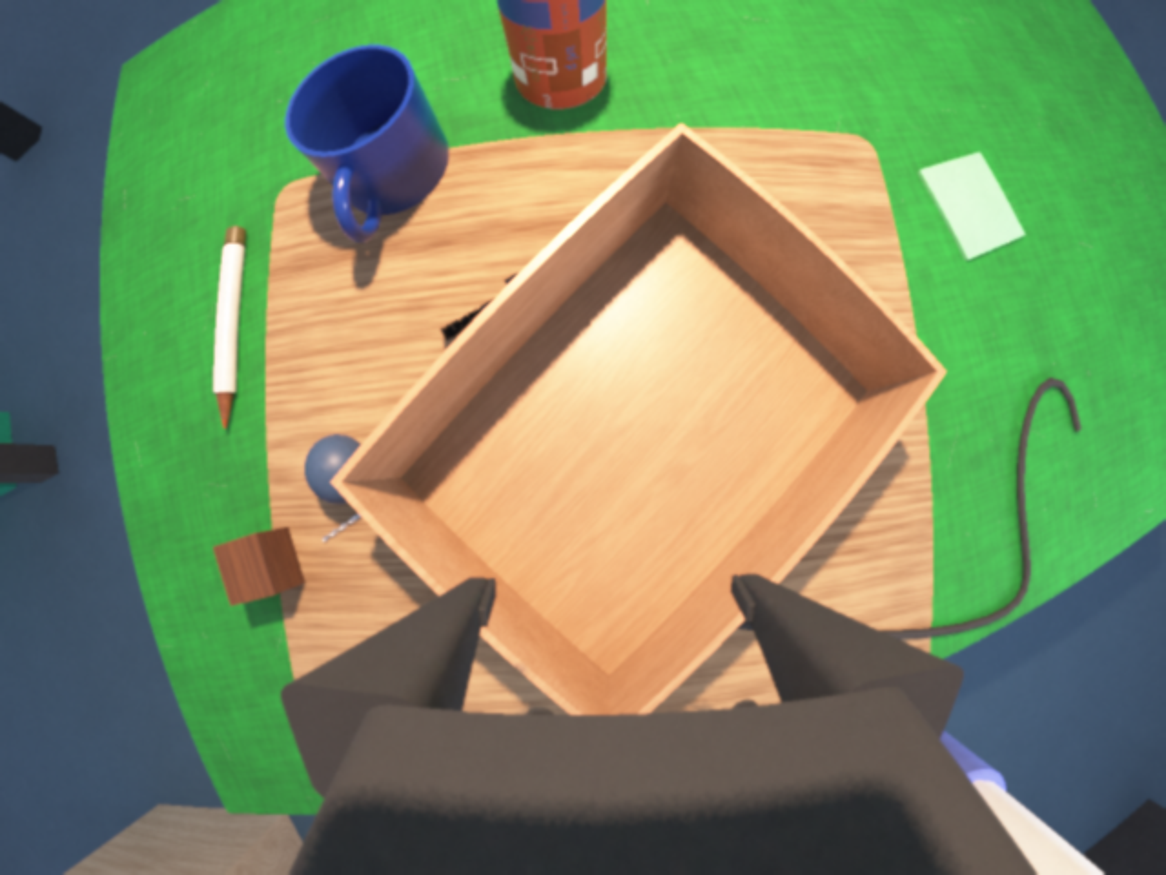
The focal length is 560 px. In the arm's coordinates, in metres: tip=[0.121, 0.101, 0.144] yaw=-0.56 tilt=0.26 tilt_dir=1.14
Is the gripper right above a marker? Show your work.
Marker: at (228, 319)
Spot straight below the gripper: (608, 526)
Gap right in the image: about -0.265 m
Gap up in the image: about 0.137 m
Image right, in the arm's axes = (cos(yaw), sin(yaw)) = (cos(-0.56), sin(-0.56)) = (0.847, -0.531)
Image up, in the arm's axes = (-sin(yaw), cos(yaw)) = (0.531, 0.847)
Move = gap right * image right + gap up * image up = -0.265 * (0.847, -0.531) + 0.137 * (0.531, 0.847) = (-0.152, 0.257) m
Target = tip + move = (0.121, 0.101) + (-0.152, 0.257) = (-0.031, 0.358) m
Distance to move = sqrt((-0.152)^2 + 0.257^2) = 0.299 m
Lined up (within 0.02 m)? 0.299 >= 0.02, so no
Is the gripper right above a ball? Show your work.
Ball: at (328, 465)
Spot straight below the gripper: (608, 526)
Gap right in the image: about -0.160 m
Gap up in the image: about 0.035 m
Image right, in the arm's axes = (cos(yaw), sin(yaw)) = (cos(-0.56), sin(-0.56)) = (0.847, -0.531)
Image up, in the arm's axes = (-sin(yaw), cos(yaw)) = (0.531, 0.847)
Move = gap right * image right + gap up * image up = -0.160 * (0.847, -0.531) + 0.035 * (0.531, 0.847) = (-0.117, 0.115) m
Target = tip + move = (0.121, 0.101) + (-0.117, 0.115) = (0.004, 0.216) m
Distance to move = sqrt((-0.117)^2 + 0.115^2) = 0.164 m
Lined up (within 0.02 m)? 0.164 >= 0.02, so no
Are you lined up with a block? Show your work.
Block: at (259, 566)
Spot straight below the gripper: (608, 526)
Gap right in the image: about -0.214 m
Gap up in the image: about -0.027 m
Image right, in the arm's axes = (cos(yaw), sin(yaw)) = (cos(-0.56), sin(-0.56)) = (0.847, -0.531)
Image up, in the arm's axes = (-sin(yaw), cos(yaw)) = (0.531, 0.847)
Move = gap right * image right + gap up * image up = -0.214 * (0.847, -0.531) + (-0.027) * (0.531, 0.847) = (-0.196, 0.091) m
Target = tip + move = (0.121, 0.101) + (-0.196, 0.091) = (-0.075, 0.192) m
Distance to move = sqrt((-0.196)^2 + 0.091^2) = 0.216 m
Lined up (within 0.02 m)? 0.216 >= 0.02, so no
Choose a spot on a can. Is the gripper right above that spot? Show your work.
Can: at (556, 50)
Spot straight below the gripper: (608, 526)
Gap right in the image: about -0.029 m
Gap up in the image: about 0.282 m
Image right, in the arm's axes = (cos(yaw), sin(yaw)) = (cos(-0.56), sin(-0.56)) = (0.847, -0.531)
Image up, in the arm's axes = (-sin(yaw), cos(yaw)) = (0.531, 0.847)
Move = gap right * image right + gap up * image up = -0.029 * (0.847, -0.531) + 0.282 * (0.531, 0.847) = (0.125, 0.254) m
Target = tip + move = (0.121, 0.101) + (0.125, 0.254) = (0.246, 0.355) m
Distance to move = sqrt(0.125^2 + 0.254^2) = 0.283 m
Lined up (within 0.02 m)? 0.283 >= 0.02, so no
